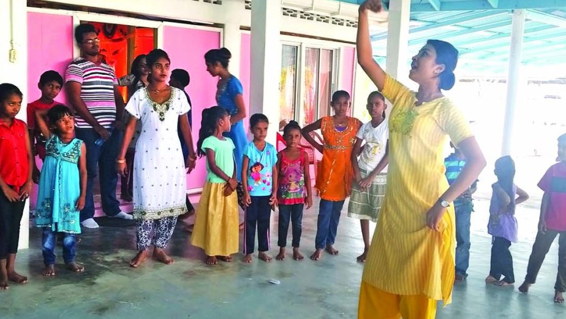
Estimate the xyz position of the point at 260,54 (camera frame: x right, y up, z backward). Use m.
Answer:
(-0.25, 1.15, -6.78)

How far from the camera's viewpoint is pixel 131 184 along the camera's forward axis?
6.99m

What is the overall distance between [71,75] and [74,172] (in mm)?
1751

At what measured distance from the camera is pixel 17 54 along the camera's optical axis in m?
5.05

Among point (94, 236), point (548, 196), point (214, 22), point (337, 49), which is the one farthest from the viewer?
point (337, 49)

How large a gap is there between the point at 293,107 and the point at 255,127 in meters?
4.37

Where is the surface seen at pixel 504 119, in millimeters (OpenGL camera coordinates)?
(3556, 634, -9797)

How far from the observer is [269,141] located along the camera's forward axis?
6.97 meters

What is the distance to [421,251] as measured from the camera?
303cm

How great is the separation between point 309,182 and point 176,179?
1.18 meters

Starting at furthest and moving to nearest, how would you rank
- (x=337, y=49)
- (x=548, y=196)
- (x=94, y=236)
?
(x=337, y=49) → (x=94, y=236) → (x=548, y=196)

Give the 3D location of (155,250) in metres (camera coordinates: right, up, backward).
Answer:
(-1.06, -0.76, -5.14)

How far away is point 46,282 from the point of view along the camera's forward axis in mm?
4438

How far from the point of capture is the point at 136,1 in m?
6.78

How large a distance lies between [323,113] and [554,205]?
18.5 ft

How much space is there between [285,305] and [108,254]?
1.82 metres

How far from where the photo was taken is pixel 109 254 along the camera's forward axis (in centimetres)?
522

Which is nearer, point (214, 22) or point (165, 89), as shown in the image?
point (165, 89)

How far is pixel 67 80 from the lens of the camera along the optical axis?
597 centimetres

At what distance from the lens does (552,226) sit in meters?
4.54

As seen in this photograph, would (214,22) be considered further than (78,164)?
Yes

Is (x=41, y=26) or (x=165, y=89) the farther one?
(x=41, y=26)

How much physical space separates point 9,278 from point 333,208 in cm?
263
